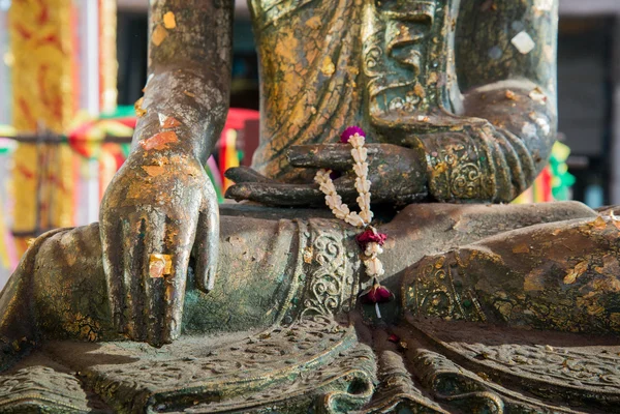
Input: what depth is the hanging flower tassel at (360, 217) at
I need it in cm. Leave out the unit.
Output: 126.2
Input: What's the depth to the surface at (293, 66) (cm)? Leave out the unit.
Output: 141.7
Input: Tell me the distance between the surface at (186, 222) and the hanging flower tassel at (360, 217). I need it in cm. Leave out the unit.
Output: 21.0
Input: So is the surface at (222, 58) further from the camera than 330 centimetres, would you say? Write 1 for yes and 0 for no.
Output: 0
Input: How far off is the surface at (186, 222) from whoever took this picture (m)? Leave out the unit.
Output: 1.116
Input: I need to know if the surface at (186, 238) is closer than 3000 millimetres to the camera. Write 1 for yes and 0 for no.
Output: 1
